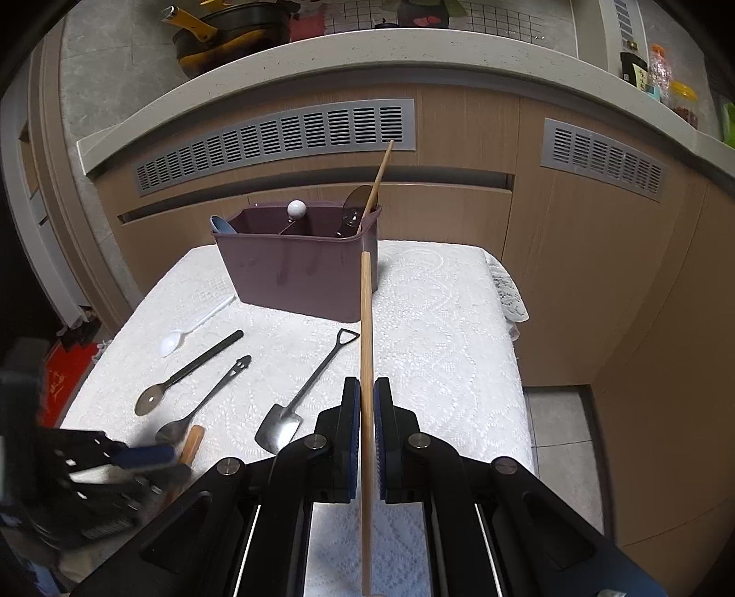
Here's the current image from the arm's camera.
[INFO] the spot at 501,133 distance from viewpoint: 30.8cm
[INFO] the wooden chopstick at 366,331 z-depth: 14.0cm
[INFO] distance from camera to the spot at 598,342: 51.7cm
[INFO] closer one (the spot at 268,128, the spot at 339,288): the spot at 339,288
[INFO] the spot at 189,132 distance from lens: 35.6cm
